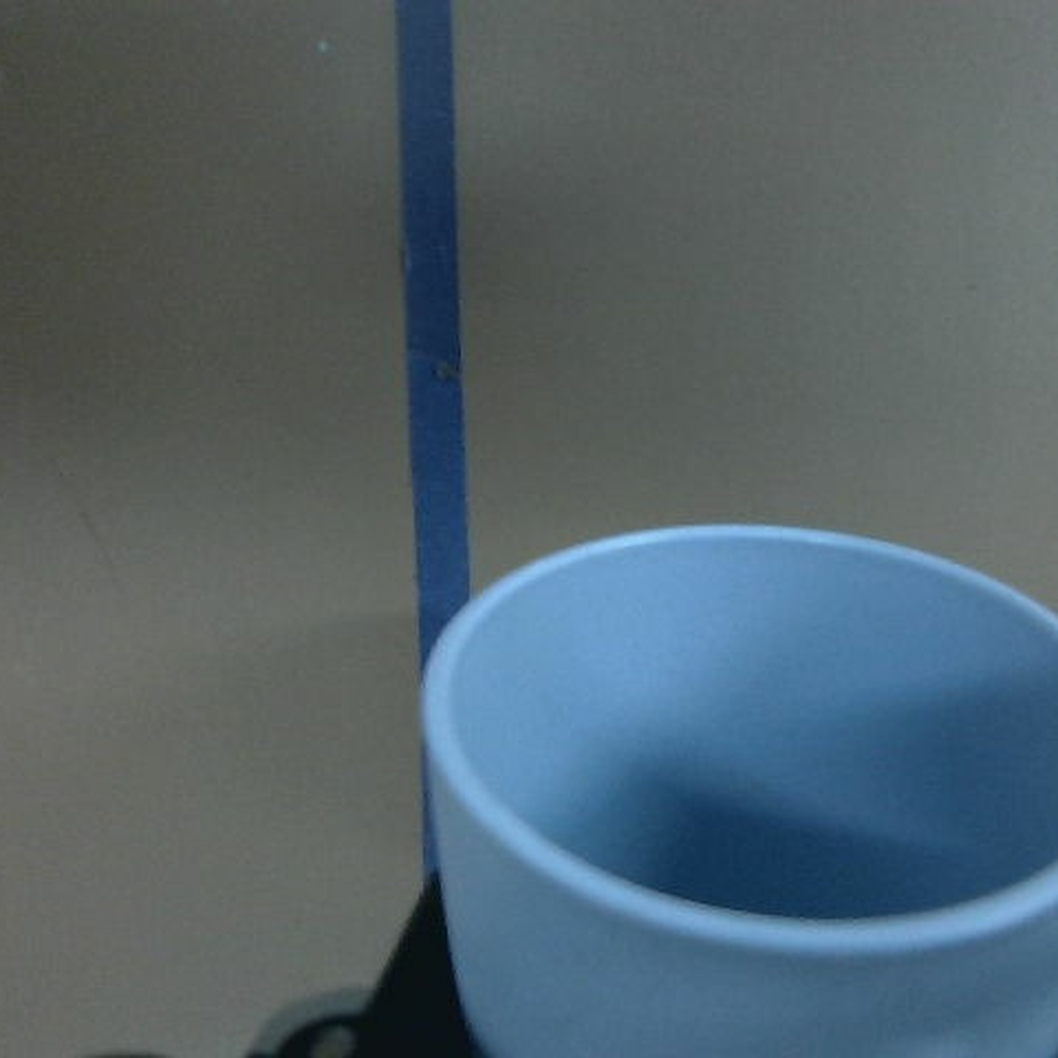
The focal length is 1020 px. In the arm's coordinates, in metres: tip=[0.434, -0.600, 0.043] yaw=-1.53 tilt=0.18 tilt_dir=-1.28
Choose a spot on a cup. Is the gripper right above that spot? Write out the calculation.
Cup: at (781, 772)
Spot straight below the gripper: (739, 900)
Error right in the picture ≈ 0.004 m
Error up in the picture ≈ 0.023 m
Picture right, in the arm's axes = (cos(yaw), sin(yaw)) = (cos(-1.53), sin(-1.53)) = (0.041, -0.999)
Picture up, in the arm's axes = (-sin(yaw), cos(yaw)) = (0.999, 0.041)
Move = error right · picture right + error up · picture up = 0.004 · (0.041, -0.999) + 0.023 · (0.999, 0.041) = (0.023, -0.003) m
Goal = tip + move = (0.434, -0.600) + (0.023, -0.003) = (0.457, -0.603) m
Distance to move = √(0.023² + (-0.003)²) = 0.023 m
Lined up (within 0.02 m)? 0.023 ≥ 0.02, so no
